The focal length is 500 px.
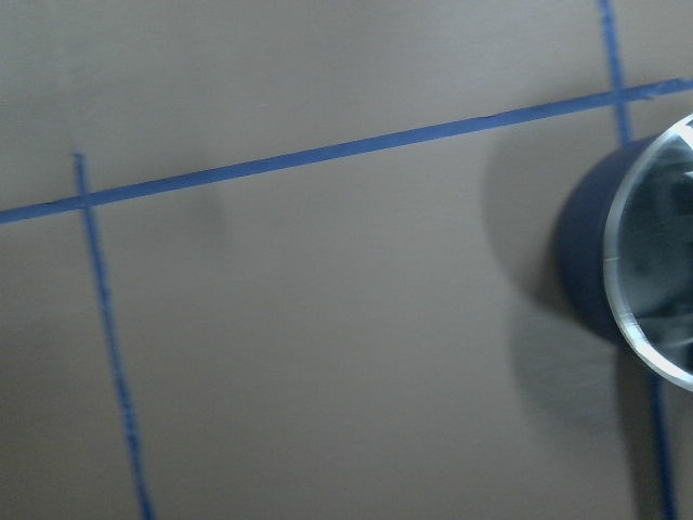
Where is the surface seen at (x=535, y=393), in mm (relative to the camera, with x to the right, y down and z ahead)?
(143, 99, 383)

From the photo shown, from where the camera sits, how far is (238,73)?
373mm

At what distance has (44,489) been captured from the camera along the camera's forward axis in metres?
0.396

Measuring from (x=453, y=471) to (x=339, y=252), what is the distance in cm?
19.0

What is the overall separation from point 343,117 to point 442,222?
0.351 feet

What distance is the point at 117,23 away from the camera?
0.372m

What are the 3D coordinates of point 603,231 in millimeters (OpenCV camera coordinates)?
(155, -19, 303)

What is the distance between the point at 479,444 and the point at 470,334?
8.6cm

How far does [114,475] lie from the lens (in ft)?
1.292

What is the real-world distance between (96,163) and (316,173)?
16.6 centimetres

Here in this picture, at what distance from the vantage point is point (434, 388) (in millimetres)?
384

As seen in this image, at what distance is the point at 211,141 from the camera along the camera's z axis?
0.376m

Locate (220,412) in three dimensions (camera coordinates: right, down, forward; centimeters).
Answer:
(-9.8, 11.5, 38.9)

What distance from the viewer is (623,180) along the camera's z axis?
297 millimetres

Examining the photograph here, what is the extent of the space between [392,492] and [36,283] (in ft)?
1.044

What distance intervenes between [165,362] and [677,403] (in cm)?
39.3

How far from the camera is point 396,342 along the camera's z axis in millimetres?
383

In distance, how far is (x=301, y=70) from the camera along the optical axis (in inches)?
14.63
